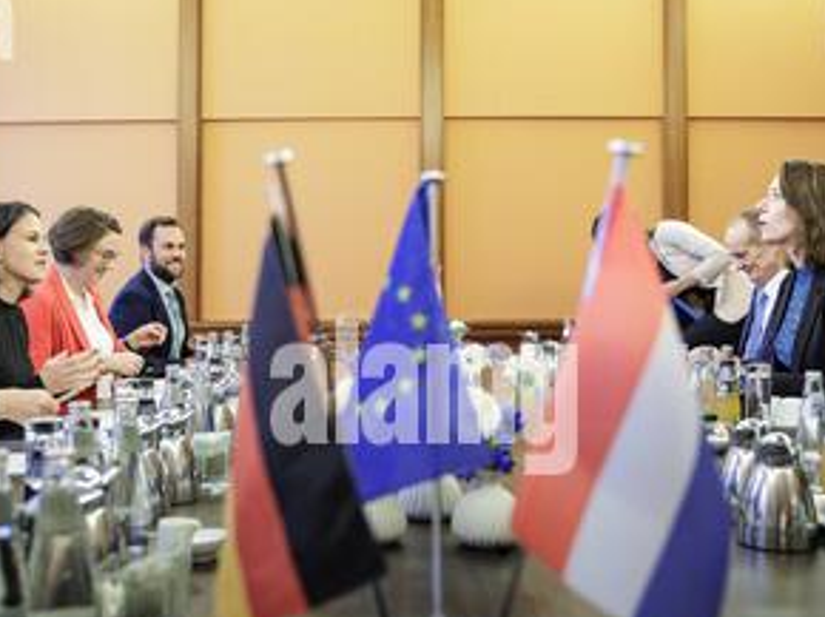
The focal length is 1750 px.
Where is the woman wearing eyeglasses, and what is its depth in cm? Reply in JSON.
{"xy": [81, 299], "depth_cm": 461.2}
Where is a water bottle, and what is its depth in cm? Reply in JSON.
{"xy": [61, 584], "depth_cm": 149.0}
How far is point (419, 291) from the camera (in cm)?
139.4
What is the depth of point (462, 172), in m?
6.032
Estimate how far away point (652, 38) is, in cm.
597.0
